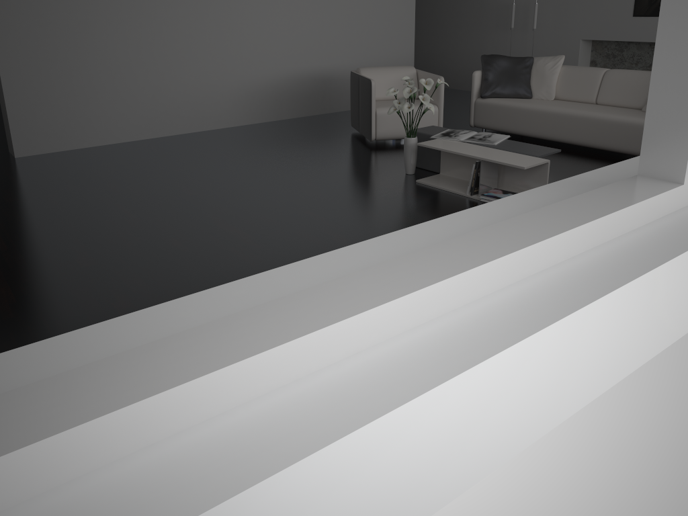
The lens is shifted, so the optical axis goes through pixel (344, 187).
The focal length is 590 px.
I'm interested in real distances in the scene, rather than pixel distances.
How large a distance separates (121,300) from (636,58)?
23.4 ft

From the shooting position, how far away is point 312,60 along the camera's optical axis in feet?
24.3

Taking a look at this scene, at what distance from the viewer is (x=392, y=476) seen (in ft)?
4.83

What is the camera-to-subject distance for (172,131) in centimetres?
652

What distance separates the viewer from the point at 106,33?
5.87 m

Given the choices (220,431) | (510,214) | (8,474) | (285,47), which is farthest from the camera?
(285,47)

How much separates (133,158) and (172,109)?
111cm

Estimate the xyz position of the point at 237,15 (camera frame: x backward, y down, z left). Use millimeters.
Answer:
(-6674, -1932, 1201)

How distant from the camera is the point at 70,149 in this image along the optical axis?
5.92 meters

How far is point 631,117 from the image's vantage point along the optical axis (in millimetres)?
5138

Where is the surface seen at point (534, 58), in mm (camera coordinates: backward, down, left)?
(-6384, -1384, -2056)

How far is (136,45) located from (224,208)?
9.32ft

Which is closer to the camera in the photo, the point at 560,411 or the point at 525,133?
the point at 560,411

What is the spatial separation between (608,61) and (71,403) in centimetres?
845

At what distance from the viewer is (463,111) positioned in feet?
25.3

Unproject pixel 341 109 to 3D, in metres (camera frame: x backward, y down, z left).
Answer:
(-7.87, -1.03, 0.03)

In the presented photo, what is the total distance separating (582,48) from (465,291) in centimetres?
788

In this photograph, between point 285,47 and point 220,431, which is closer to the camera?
point 220,431

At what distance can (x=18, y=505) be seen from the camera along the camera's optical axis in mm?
585

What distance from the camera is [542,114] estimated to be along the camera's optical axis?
5746 millimetres

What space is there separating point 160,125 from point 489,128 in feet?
11.6

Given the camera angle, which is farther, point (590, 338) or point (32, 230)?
point (32, 230)

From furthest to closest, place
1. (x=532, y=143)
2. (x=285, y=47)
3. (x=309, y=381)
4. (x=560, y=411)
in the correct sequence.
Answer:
(x=285, y=47), (x=532, y=143), (x=560, y=411), (x=309, y=381)
